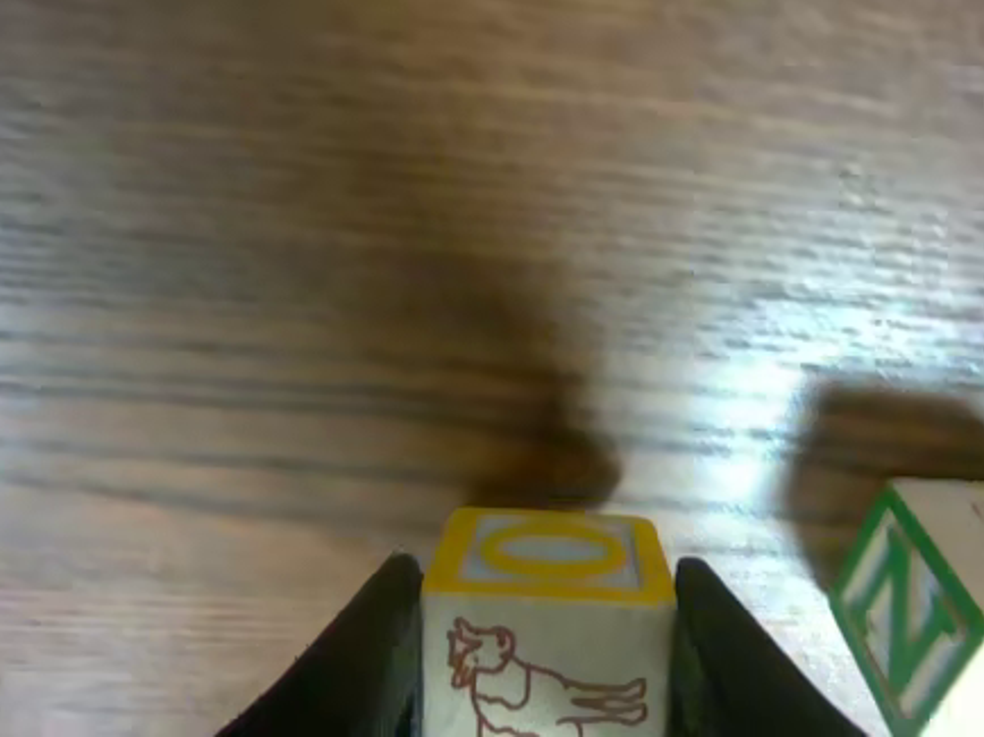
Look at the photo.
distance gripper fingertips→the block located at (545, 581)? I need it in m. 0.012m
